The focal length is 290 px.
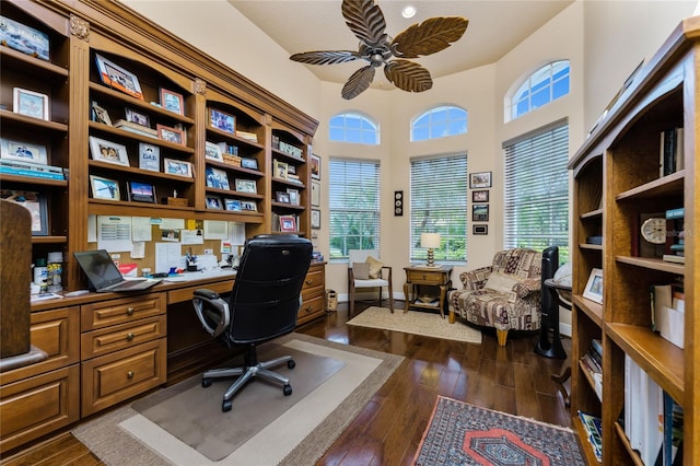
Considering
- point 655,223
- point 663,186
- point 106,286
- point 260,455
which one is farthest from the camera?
point 106,286

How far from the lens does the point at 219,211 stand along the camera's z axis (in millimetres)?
2729

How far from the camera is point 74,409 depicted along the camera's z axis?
62.7 inches

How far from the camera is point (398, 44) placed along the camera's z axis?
216cm

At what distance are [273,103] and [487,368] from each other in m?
3.43

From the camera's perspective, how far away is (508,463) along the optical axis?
1.40 metres

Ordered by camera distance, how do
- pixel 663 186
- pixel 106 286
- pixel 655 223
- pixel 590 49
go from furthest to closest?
pixel 590 49 → pixel 106 286 → pixel 655 223 → pixel 663 186

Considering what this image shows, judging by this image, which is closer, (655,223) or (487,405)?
(655,223)

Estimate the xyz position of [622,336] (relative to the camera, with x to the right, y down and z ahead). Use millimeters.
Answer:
(988, 374, 1036)

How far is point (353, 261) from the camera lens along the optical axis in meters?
4.50

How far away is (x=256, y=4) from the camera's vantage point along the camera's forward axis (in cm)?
301

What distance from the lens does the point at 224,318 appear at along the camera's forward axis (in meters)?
1.73

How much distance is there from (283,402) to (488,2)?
4112 mm

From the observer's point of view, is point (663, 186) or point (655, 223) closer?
point (663, 186)

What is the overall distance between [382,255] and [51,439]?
4.01 metres

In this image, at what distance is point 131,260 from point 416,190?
387 centimetres

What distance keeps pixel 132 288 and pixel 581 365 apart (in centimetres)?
271

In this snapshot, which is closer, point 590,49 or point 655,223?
point 655,223

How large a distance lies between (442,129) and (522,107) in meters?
1.11

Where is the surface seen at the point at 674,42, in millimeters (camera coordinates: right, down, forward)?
(756, -445, 667)

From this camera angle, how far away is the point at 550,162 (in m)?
3.38

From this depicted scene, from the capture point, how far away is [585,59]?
2.96m

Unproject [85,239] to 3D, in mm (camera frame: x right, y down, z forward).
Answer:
(-1682, 38, 1823)
